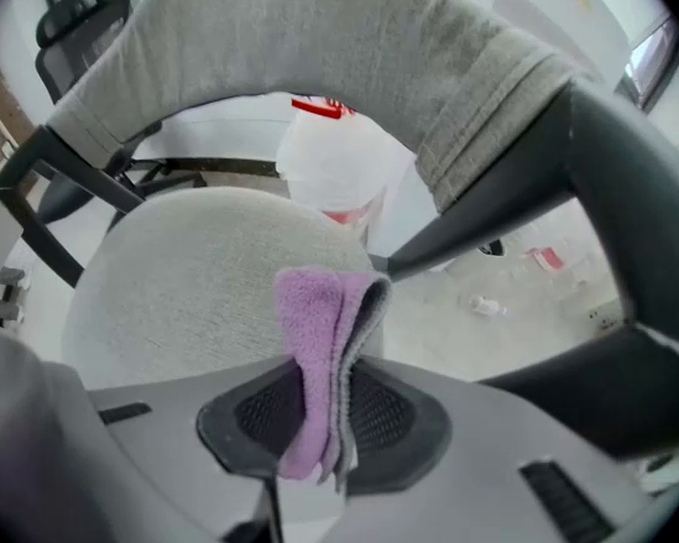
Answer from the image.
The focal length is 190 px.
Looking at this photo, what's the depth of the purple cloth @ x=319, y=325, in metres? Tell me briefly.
The purple cloth @ x=319, y=325 is at a depth of 0.095 m.

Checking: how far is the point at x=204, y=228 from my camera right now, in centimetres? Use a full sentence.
From the viewpoint of this photo, the point at x=204, y=228 is 18.8 cm away.

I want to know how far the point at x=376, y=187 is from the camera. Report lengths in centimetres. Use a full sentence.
In this image, the depth of the point at x=376, y=187 is roughly 45.1 cm.

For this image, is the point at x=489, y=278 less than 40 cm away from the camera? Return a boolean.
False

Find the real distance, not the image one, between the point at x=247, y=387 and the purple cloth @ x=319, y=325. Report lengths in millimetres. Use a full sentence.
The Euclidean distance from the point at x=247, y=387 to the purple cloth @ x=319, y=325 measures 45 mm.

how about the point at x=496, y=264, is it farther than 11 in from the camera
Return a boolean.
True

